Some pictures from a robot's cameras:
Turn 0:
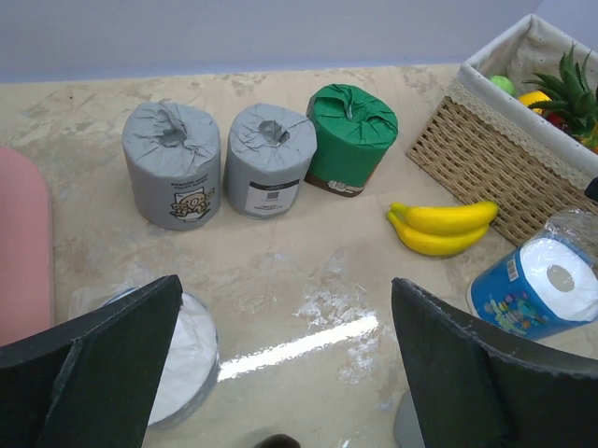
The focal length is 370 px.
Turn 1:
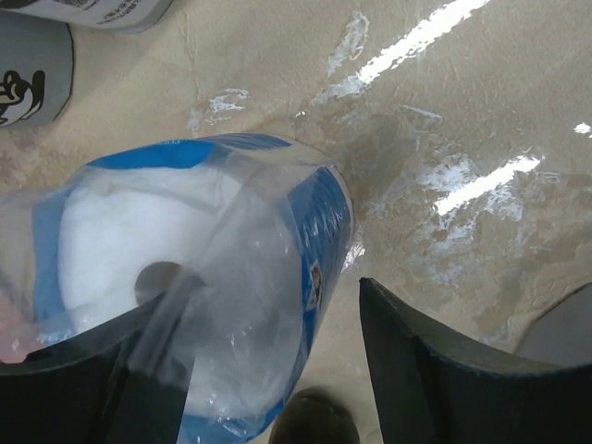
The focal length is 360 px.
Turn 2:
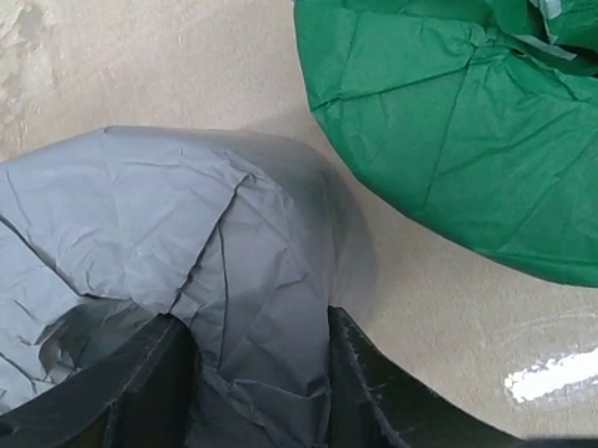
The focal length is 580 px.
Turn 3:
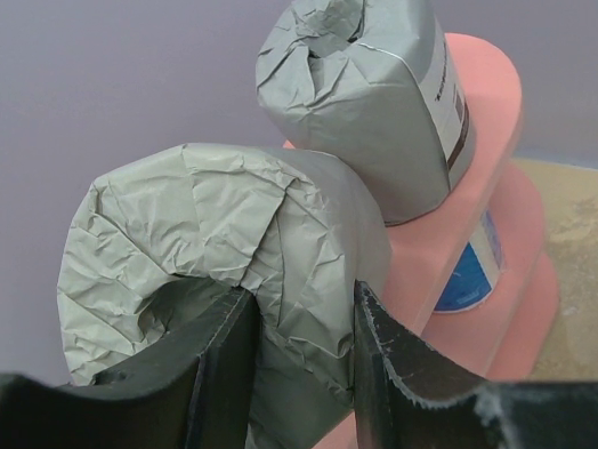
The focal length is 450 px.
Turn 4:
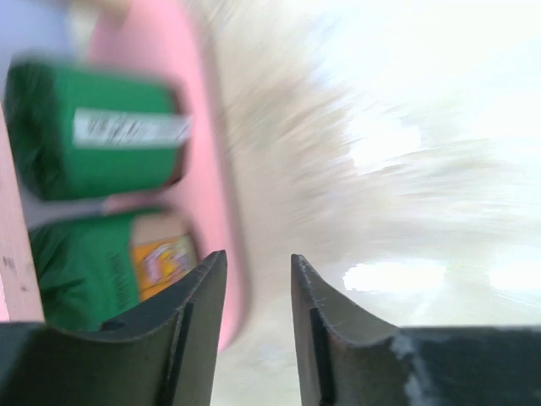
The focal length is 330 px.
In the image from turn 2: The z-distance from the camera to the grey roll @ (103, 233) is 12.5 centimetres.
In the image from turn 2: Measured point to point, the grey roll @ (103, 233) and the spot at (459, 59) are 8.1 centimetres apart.
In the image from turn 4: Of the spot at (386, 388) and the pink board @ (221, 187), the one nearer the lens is the spot at (386, 388).
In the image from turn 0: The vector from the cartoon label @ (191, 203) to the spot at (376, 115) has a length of 25.7 centimetres.
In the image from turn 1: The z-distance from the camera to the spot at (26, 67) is 19.8 centimetres.
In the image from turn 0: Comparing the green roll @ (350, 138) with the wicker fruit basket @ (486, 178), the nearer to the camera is the green roll.
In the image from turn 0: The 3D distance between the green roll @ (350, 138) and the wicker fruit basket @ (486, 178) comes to 23.1 centimetres.
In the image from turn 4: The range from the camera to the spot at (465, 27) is 20.7 centimetres.
